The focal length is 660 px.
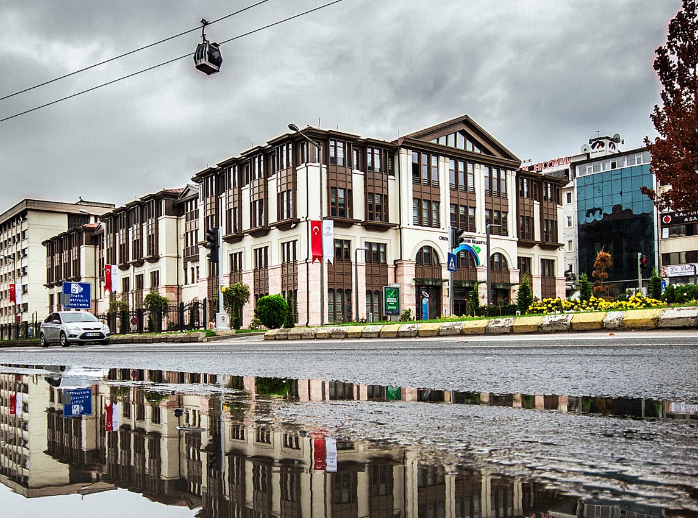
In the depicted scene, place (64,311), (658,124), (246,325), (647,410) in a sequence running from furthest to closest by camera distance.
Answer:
(246,325) → (64,311) → (658,124) → (647,410)

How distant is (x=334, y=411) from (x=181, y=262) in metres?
65.7

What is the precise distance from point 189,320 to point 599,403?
206 ft

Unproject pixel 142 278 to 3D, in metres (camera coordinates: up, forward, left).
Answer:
(-2.24, 73.11, 22.38)

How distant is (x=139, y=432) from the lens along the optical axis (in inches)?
168

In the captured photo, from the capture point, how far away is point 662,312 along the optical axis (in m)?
15.4

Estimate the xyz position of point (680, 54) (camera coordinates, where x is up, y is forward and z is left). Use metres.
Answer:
(7.38, 23.92, -12.02)

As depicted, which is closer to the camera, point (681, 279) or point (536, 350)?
point (536, 350)

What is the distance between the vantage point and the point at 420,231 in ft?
182

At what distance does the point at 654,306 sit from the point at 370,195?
37.3 m

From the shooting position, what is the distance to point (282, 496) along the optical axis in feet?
7.94

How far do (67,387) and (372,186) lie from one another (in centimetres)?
4674

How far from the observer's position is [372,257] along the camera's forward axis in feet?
176

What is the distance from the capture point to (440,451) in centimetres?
318

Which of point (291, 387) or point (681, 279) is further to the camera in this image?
point (681, 279)

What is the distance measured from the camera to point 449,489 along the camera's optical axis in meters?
2.41

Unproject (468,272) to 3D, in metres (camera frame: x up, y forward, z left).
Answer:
(-1.26, 57.03, -10.44)

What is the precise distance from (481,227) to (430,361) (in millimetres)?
49537

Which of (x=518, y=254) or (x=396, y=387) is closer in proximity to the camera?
(x=396, y=387)

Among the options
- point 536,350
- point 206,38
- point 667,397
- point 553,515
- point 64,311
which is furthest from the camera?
point 64,311

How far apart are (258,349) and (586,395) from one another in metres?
15.2

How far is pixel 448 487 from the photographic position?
2427mm

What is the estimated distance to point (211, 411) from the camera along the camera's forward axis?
518cm
